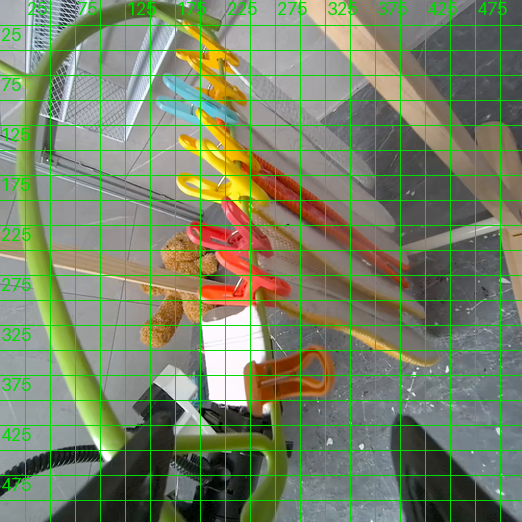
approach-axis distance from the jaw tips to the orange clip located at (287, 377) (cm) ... 4.7
